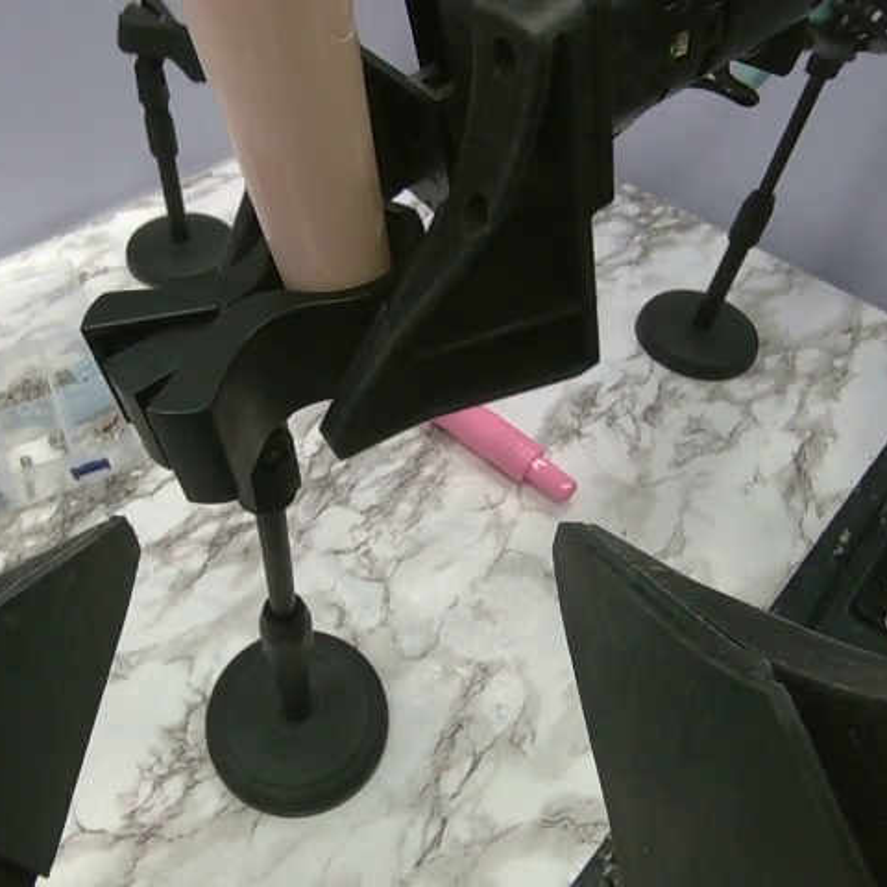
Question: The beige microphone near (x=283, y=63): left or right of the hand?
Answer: left

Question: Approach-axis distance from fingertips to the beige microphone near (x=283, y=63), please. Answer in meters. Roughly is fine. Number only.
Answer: 0.08

